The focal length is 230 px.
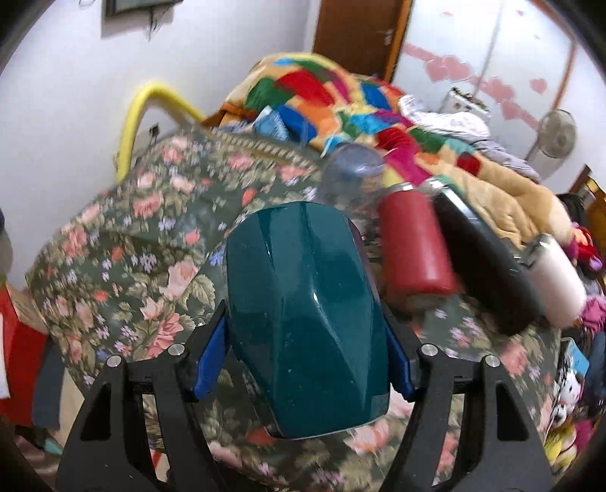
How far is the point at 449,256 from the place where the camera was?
230 mm

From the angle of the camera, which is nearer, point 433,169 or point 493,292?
point 493,292

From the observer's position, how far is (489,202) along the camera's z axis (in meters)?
0.469

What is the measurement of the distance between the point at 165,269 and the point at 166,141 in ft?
1.121

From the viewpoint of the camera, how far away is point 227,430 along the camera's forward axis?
12.8 cm

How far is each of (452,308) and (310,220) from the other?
0.205m

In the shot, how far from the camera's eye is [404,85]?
1.502m

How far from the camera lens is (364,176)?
19.8 cm

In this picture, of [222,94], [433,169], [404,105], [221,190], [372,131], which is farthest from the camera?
[222,94]

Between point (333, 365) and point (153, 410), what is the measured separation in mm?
176

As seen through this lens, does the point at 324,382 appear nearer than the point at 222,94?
Yes

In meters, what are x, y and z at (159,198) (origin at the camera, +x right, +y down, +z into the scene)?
(-0.208, -0.065, 0.284)

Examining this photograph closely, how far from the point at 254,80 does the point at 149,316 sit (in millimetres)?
704

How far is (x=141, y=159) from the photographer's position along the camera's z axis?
424 millimetres

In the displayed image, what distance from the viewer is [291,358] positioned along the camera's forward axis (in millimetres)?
72

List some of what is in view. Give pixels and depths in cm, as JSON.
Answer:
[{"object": "teal cup", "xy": [303, 310], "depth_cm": 7.6}]

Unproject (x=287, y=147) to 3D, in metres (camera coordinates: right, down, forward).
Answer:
(-0.034, -0.202, 0.460)

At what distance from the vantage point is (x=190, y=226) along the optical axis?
260mm
